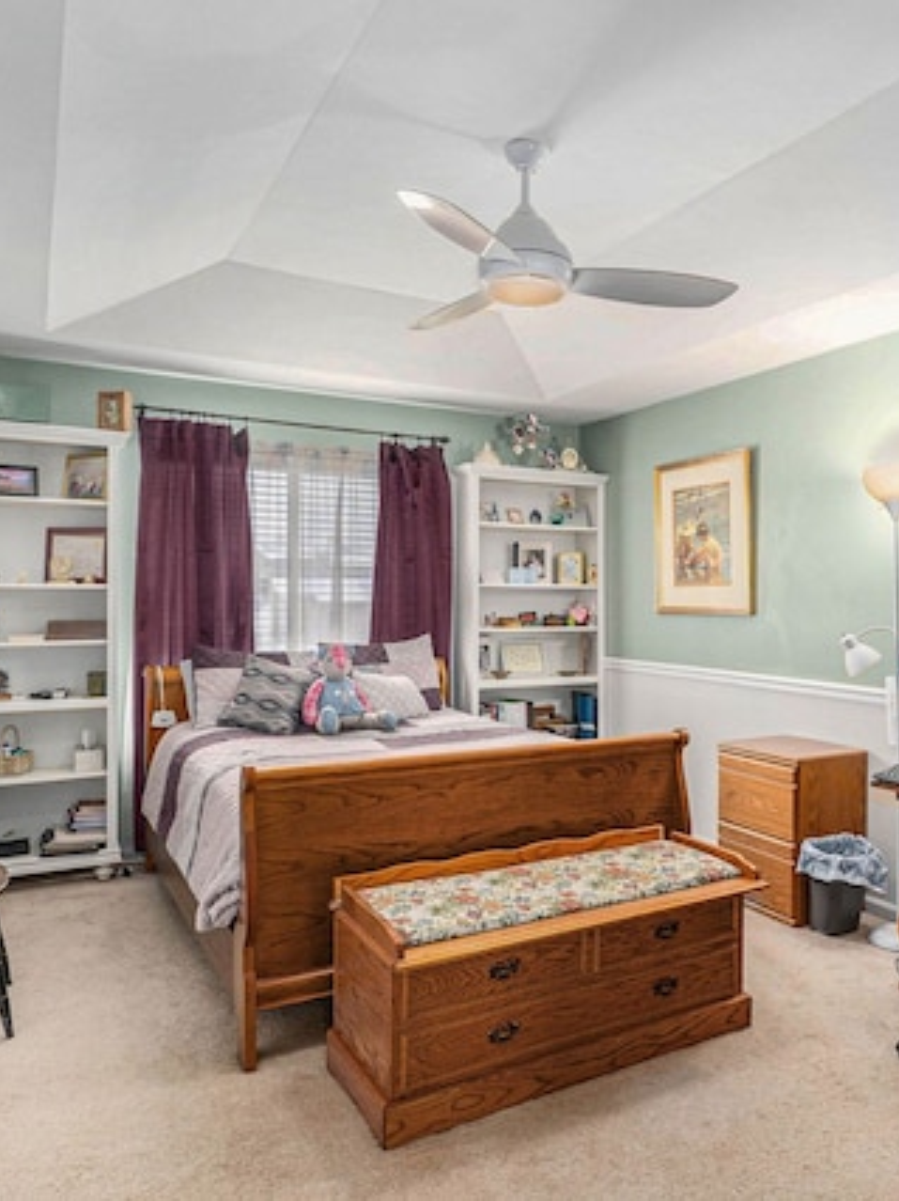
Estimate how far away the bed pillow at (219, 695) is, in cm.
457.2
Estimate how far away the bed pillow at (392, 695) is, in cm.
479.5
